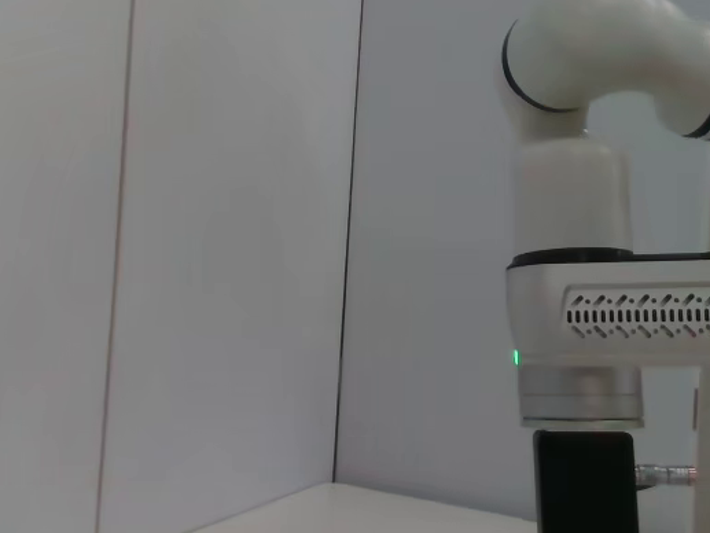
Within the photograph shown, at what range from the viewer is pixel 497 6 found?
943 millimetres

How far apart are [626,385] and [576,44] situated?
0.190 meters

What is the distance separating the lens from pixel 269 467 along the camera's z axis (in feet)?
2.784

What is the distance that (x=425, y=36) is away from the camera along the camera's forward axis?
3.183 ft

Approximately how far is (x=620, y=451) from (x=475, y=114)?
54.7 centimetres

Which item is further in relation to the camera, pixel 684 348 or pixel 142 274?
pixel 142 274

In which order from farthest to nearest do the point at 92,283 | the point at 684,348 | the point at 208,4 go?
the point at 208,4
the point at 92,283
the point at 684,348

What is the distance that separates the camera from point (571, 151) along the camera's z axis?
49.1 cm

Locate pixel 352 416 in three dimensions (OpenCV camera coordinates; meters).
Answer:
(-0.003, 0.174, 0.968)

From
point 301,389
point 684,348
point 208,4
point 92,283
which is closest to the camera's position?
point 684,348

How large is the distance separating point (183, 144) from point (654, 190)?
48.8 centimetres

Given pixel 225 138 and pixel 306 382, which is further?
pixel 306 382

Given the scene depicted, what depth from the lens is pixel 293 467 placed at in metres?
0.888

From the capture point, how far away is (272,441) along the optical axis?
0.852 meters

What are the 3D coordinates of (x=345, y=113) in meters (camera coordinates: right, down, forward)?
(-0.011, -0.178, 0.972)

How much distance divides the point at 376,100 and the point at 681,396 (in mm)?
464

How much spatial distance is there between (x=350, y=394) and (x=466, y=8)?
461mm

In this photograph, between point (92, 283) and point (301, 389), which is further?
point (301, 389)

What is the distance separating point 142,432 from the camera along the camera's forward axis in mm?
676

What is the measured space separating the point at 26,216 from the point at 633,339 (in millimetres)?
390

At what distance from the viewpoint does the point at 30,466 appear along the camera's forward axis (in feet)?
1.899

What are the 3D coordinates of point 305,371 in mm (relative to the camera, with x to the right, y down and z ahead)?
(-54, 114, 905)

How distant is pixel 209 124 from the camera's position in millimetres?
736
